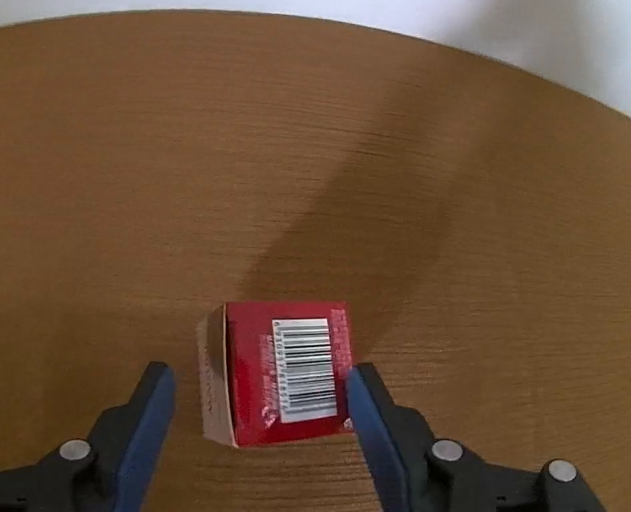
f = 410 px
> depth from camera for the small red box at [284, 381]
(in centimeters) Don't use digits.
ten centimetres
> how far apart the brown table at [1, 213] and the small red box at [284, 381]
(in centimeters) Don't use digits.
thirteen centimetres
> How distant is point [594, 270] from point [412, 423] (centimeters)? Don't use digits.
nineteen centimetres
